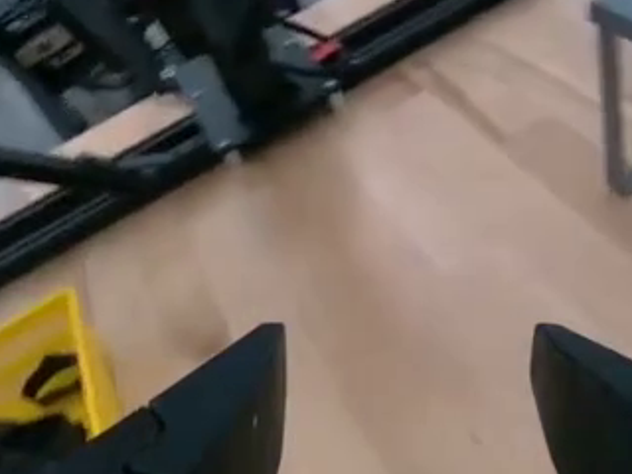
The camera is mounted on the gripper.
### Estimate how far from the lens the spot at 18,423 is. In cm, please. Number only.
41.3

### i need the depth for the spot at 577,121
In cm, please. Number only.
46.1

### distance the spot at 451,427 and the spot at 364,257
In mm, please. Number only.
144

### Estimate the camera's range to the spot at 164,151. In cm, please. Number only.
60.0

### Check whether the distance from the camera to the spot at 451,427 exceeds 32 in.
no

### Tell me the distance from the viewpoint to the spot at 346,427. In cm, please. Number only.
36.3

